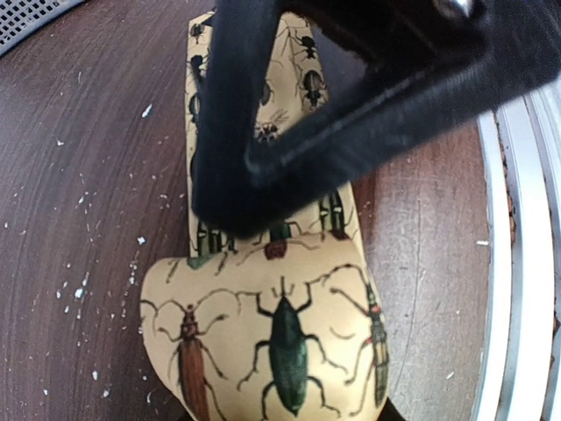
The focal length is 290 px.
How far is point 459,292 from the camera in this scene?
0.105 m

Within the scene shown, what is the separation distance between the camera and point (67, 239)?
12.5 centimetres

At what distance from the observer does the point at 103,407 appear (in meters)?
0.097

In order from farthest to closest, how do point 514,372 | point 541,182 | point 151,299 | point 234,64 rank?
point 541,182 → point 514,372 → point 151,299 → point 234,64

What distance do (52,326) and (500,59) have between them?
19.2 cm

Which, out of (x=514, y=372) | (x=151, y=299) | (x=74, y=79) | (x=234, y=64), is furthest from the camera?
(x=74, y=79)

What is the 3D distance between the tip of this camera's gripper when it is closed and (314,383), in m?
0.049

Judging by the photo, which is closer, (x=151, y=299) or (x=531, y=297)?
(x=151, y=299)

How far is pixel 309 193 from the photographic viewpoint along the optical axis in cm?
5.6

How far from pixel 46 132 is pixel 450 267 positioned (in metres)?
0.255

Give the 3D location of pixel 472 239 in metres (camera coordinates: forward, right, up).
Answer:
(0.112, 0.081, -0.009)

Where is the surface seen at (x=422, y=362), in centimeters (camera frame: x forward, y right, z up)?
(9.8, 5.2, -5.6)

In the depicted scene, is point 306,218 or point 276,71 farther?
point 276,71

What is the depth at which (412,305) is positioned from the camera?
10.6cm

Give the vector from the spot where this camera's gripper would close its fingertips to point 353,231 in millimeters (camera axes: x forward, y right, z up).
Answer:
(16, 23, 47)

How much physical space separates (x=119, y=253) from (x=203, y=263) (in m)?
0.075

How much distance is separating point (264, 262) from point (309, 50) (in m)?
0.128

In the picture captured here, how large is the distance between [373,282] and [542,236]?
0.307ft

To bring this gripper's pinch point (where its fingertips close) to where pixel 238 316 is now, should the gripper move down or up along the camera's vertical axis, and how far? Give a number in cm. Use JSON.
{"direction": "up", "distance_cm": 3.2}

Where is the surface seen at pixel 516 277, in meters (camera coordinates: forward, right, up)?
(0.104, 0.103, -0.026)

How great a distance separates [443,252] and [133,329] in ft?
0.447

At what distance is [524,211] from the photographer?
11.4cm

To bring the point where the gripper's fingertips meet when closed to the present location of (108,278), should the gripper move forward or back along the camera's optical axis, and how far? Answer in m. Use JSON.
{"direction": "forward", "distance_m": 0.024}

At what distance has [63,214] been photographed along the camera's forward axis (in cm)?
13.0

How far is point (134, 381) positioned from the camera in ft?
0.333

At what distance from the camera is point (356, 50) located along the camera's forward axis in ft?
0.274

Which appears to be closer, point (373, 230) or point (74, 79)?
point (373, 230)
